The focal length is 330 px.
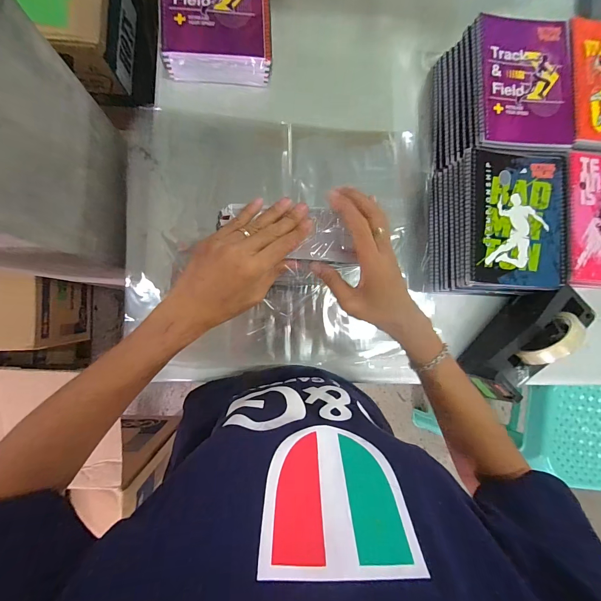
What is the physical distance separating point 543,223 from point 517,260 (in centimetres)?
6.7

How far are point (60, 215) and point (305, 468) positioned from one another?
470 mm

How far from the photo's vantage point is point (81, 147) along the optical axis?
503 mm

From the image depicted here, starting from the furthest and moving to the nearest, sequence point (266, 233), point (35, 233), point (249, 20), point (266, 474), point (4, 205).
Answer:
point (249, 20) → point (35, 233) → point (4, 205) → point (266, 233) → point (266, 474)

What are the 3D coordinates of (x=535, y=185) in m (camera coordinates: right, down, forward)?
(0.345, -0.168, 0.472)

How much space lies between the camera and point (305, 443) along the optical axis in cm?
27.2

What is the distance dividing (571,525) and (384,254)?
0.902 feet

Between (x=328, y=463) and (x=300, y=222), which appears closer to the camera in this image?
(x=328, y=463)

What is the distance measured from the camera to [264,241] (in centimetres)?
30.5

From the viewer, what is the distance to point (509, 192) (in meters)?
0.467

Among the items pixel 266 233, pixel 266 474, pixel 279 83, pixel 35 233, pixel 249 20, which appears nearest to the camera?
pixel 266 474

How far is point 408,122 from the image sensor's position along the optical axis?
548 millimetres

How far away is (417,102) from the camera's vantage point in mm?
557

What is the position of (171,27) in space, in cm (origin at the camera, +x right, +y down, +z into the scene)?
(-18.1, -38.3, 45.4)

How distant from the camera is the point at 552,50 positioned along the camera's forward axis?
1.568 feet

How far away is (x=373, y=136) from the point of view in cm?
53.7

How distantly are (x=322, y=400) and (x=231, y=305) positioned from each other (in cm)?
13.9

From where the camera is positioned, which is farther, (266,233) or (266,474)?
(266,233)

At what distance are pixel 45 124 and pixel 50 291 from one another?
62.5 cm

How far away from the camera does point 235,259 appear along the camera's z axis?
11.34 inches

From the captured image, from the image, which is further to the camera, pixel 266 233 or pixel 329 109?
pixel 329 109

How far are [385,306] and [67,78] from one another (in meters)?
0.542

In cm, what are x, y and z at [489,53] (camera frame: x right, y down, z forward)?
(27.7, -36.1, 46.8)
